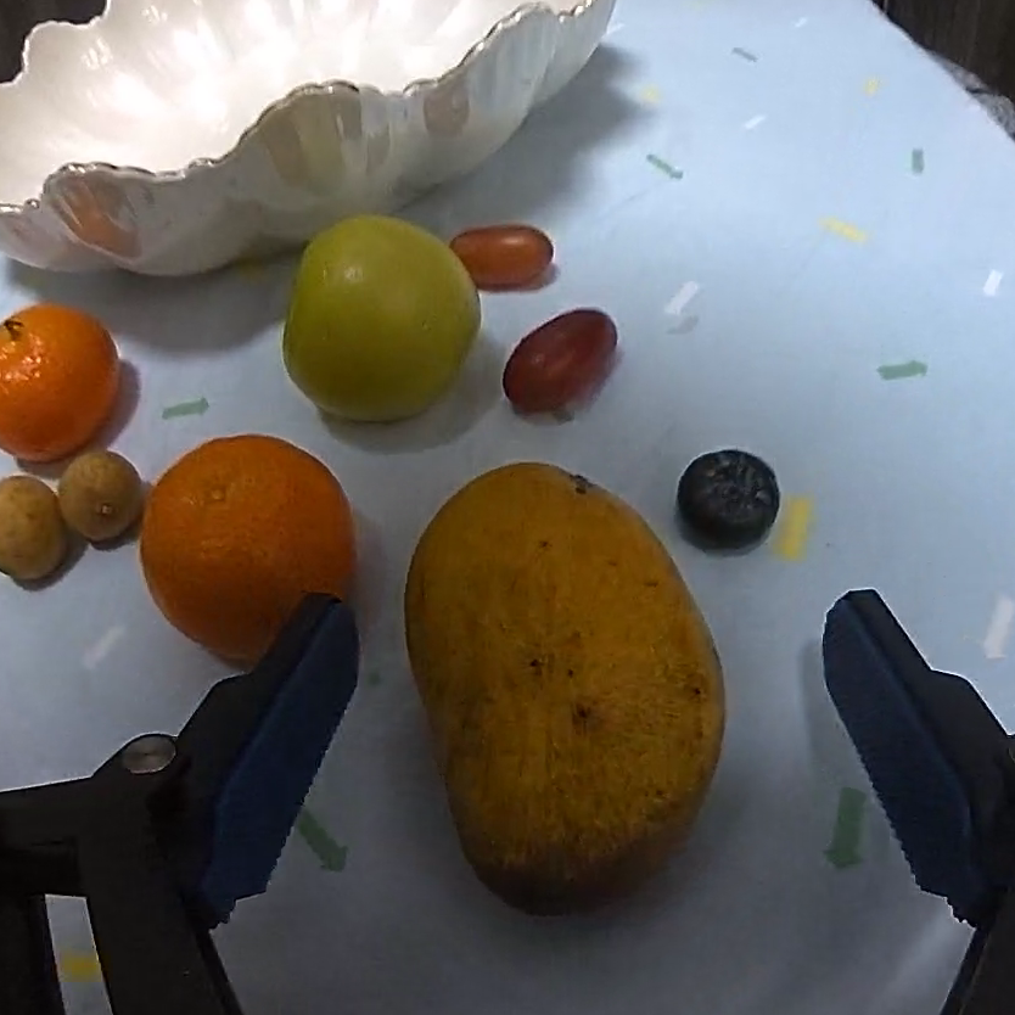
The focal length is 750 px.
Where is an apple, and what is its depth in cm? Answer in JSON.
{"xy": [381, 317], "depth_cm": 15.5}
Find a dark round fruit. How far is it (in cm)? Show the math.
Pixel: (728, 499)
Edge pixels: (676, 501), (780, 501)
Size in the image = 780 − 676 = 104 px
True size ≈ 2.1 cm
Distance = focal length × true size ÷ size in the image = 750 × 2.1 ÷ 104 = 15.1 cm
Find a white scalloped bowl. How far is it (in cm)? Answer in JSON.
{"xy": [239, 49], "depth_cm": 32.6}
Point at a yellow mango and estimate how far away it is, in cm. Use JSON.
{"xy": [567, 682], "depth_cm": 10.3}
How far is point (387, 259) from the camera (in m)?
0.158
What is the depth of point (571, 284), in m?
0.211
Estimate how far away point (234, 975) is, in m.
0.092
